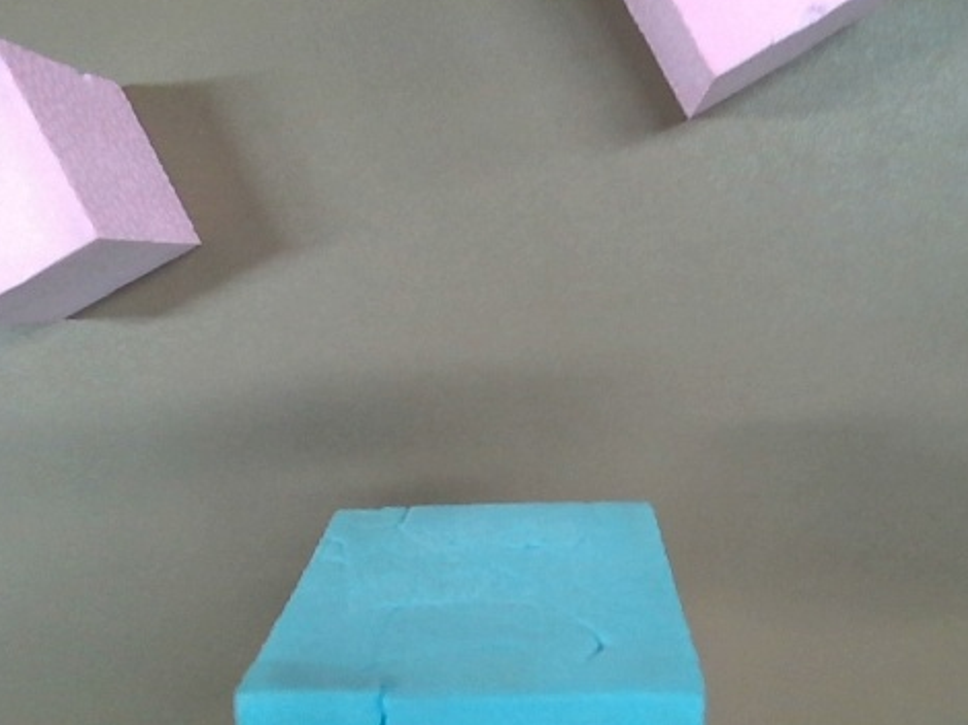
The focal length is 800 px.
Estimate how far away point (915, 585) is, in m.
0.284
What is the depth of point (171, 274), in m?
0.284
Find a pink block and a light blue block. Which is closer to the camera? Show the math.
Pink block: pixel (31, 198), depth ≈ 22.5 cm
Light blue block: pixel (470, 703), depth ≈ 10.2 cm
Comparison: 10.2 < 22.5
Answer: light blue block
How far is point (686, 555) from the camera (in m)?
0.289
